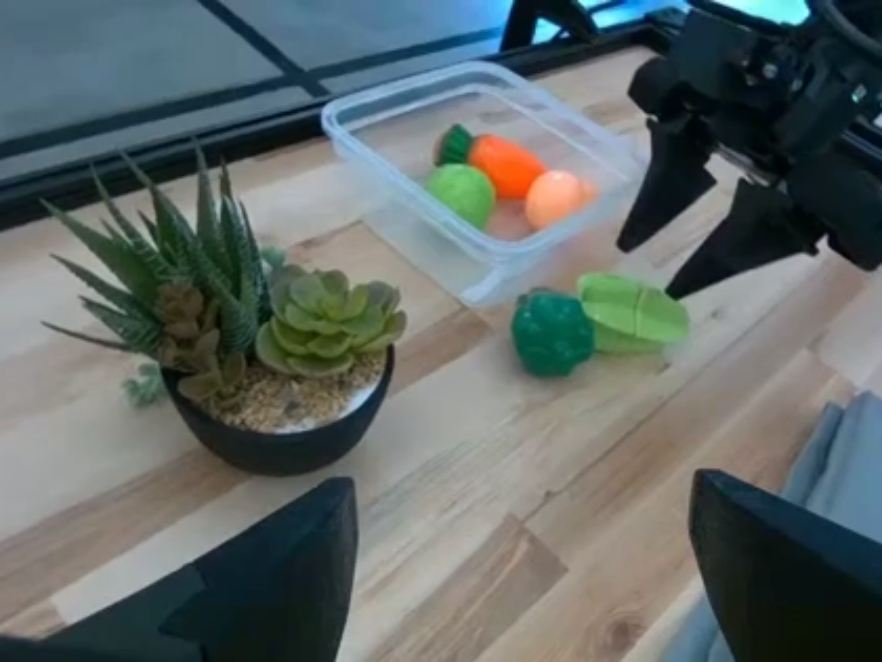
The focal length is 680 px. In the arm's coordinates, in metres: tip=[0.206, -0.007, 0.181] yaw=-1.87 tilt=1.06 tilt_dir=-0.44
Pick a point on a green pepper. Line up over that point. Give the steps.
Green pepper: pixel (551, 326)
Where the gripper would land: below the picture
Error right in the picture: about 0.083 m
Error up in the picture: about 0.213 m
Picture right, in the arm's axes = (cos(yaw), sin(yaw)) = (cos(-1.87), sin(-1.87)) = (-0.295, -0.956)
Picture up, in the arm's axes = (-sin(yaw), cos(yaw)) = (0.956, -0.295)
Move = error right * picture right + error up * picture up = 0.083 * (-0.295, -0.956) + 0.213 * (0.956, -0.295) = (0.179, -0.142) m
Goal = tip + move = (0.206, -0.007) + (0.179, -0.142) = (0.385, -0.149) m
Length of the move = sqrt(0.179^2 + (-0.142)^2) = 0.228 m
Lined up already (within 0.02 m)? 0.228 >= 0.02, so no
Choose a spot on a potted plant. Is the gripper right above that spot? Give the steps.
Potted plant: pixel (267, 337)
Where the gripper would land: below the picture
Error right in the picture: about -0.061 m
Error up in the picture: about 0.143 m
Picture right, in the arm's axes = (cos(yaw), sin(yaw)) = (cos(-1.87), sin(-1.87)) = (-0.295, -0.956)
Picture up, in the arm's axes = (-sin(yaw), cos(yaw)) = (0.956, -0.295)
Move = error right * picture right + error up * picture up = -0.061 * (-0.295, -0.956) + 0.143 * (0.956, -0.295) = (0.155, 0.016) m
Goal = tip + move = (0.206, -0.007) + (0.155, 0.016) = (0.361, 0.009) m
Length of the move = sqrt(0.155^2 + 0.016^2) = 0.156 m
Lined up (within 0.02 m)? 0.156 >= 0.02, so no
